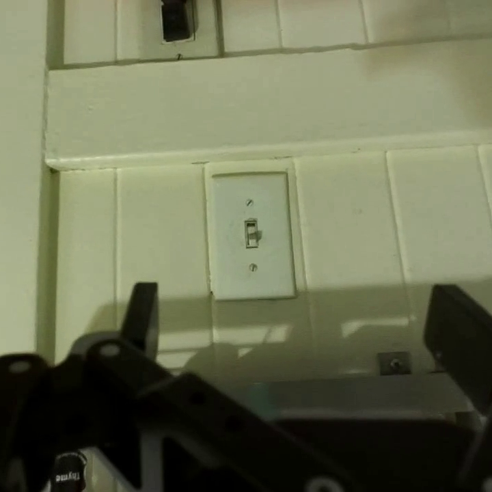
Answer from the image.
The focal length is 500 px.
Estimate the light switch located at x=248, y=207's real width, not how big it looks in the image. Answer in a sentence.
A gripper closing on the light switch located at x=248, y=207 needs an opening of about 7.2 centimetres.
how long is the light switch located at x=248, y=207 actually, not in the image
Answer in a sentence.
The real-world length of the light switch located at x=248, y=207 comes to approximately 11.6 centimetres.
